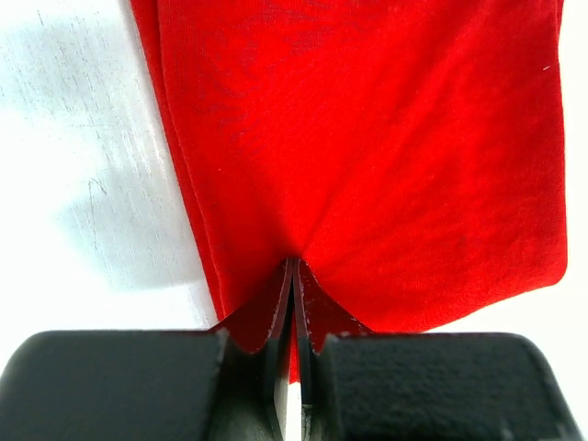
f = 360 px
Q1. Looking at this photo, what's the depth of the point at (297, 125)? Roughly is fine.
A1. about 130 mm

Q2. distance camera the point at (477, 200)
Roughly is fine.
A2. about 157 mm

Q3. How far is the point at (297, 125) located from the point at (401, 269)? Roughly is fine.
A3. about 77 mm

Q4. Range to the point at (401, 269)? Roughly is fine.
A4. about 156 mm

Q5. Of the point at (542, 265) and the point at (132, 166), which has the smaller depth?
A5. the point at (132, 166)

